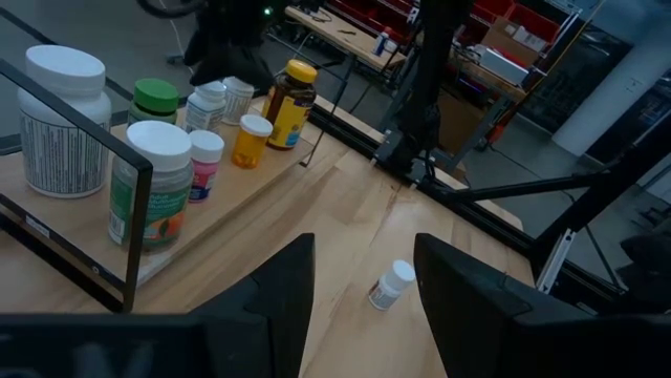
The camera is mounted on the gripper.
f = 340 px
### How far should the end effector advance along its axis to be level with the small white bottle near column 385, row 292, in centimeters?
Close to 27.8 cm.

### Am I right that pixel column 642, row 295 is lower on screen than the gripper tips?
Yes.

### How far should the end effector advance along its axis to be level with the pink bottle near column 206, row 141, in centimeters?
Close to 26.8 cm.

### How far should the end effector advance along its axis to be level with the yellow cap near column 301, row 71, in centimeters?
Close to 42.7 cm.

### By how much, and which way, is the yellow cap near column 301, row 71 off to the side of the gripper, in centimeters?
6.4 cm left or so.

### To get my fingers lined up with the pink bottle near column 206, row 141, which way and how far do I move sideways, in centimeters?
Looks like 15.4 cm left.

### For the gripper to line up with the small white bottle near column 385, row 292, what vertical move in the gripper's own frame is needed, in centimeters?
Move 22.0 cm down.

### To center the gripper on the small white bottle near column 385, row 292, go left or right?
Right, no doubt.

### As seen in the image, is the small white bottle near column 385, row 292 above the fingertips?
No.

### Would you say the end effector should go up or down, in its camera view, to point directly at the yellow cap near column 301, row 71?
Up from the camera's view.

